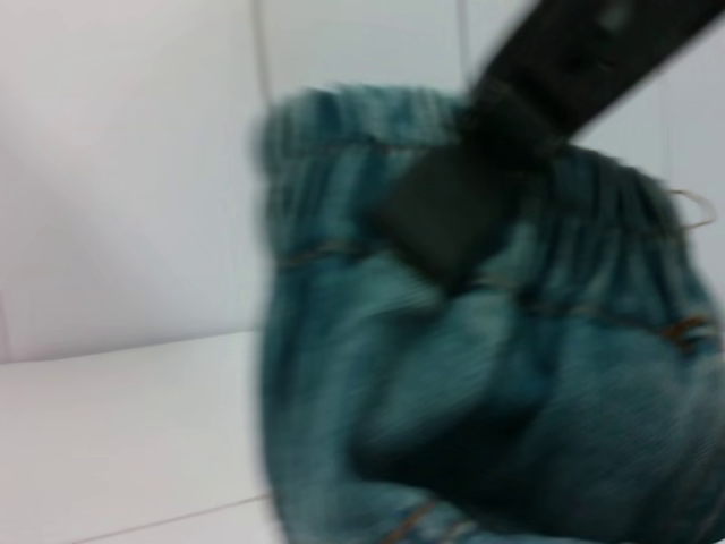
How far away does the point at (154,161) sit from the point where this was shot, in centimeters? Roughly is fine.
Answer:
92 centimeters
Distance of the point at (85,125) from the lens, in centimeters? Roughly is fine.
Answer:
89 centimeters
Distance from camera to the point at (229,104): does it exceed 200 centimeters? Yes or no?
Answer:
no
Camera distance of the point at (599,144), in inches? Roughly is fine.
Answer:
41 inches
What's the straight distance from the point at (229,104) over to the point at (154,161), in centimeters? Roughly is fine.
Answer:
13 centimeters
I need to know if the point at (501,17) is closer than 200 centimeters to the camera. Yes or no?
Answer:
yes
